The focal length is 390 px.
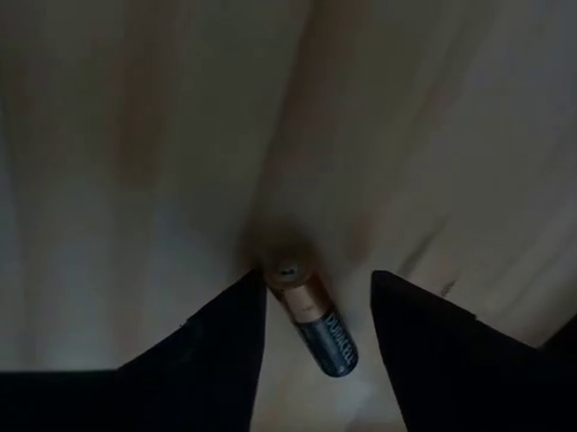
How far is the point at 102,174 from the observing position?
79 millimetres

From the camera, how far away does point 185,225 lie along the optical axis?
91mm

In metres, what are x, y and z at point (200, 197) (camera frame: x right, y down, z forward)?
(-0.020, -0.004, 0.087)

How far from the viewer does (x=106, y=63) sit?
6.6 cm

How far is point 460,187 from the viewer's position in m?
0.098

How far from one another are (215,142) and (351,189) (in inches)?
1.32

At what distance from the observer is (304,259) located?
0.338 ft

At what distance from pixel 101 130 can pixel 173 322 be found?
0.199 ft

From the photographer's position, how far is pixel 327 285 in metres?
0.113

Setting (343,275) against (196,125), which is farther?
(343,275)

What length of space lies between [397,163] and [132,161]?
5.8 centimetres

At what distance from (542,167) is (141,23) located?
97mm

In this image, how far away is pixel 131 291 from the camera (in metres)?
0.101

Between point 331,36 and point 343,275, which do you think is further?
point 343,275

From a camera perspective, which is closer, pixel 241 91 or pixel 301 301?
pixel 241 91

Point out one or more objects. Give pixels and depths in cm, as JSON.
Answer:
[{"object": "black-and-copper battery", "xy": [307, 318], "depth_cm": 10.5}]

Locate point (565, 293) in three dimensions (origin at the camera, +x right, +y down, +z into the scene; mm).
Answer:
(97, 27, 138)

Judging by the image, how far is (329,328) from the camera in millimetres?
108
